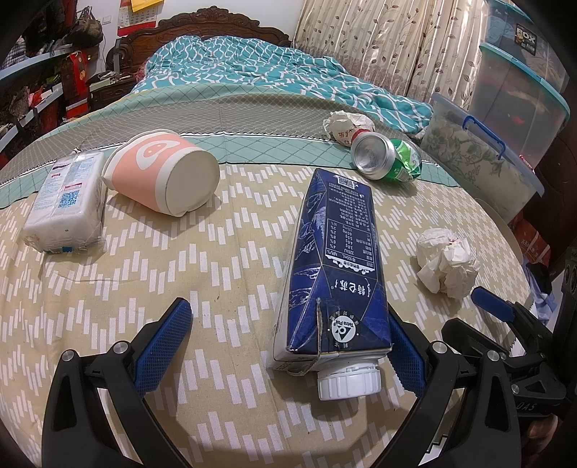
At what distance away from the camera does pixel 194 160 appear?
13.4 cm

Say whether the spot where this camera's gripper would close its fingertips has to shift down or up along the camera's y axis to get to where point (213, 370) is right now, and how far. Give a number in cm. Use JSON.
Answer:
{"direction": "down", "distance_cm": 3.2}

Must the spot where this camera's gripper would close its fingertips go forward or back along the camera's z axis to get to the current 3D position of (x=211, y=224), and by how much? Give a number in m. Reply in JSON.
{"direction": "forward", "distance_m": 0.029}

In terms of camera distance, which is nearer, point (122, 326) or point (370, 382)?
point (370, 382)

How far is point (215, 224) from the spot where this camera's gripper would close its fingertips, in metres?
0.076

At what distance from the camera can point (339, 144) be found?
0.320 metres

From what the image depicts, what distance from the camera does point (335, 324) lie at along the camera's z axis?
0.245ft

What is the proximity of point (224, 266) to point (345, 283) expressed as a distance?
83 mm

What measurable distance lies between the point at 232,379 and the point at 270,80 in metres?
0.935

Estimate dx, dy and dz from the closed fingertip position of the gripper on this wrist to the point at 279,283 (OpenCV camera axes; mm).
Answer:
(-3, -8, 10)

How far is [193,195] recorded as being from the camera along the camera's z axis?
0.493ft

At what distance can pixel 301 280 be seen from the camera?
0.086 m

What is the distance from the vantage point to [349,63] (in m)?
1.296

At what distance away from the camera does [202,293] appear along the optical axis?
0.124 metres

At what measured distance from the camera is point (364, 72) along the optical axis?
1.254 m

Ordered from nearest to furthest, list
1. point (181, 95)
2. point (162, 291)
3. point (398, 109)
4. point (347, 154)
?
point (162, 291), point (347, 154), point (181, 95), point (398, 109)

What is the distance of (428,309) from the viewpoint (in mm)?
148

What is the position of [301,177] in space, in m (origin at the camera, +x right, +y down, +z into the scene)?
(0.019, -0.068, 0.226)

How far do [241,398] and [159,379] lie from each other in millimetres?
46

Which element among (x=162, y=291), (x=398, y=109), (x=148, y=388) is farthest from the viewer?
(x=398, y=109)

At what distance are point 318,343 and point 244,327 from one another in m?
0.059

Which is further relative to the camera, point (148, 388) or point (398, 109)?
point (398, 109)

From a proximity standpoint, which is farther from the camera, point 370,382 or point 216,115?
point 216,115

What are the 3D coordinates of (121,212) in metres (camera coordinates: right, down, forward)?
(-0.134, -0.025, 0.147)

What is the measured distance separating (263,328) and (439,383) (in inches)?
3.74

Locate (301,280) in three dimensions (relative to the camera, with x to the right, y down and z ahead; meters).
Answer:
(0.007, 0.015, 0.086)

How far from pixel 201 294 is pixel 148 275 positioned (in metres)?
0.039
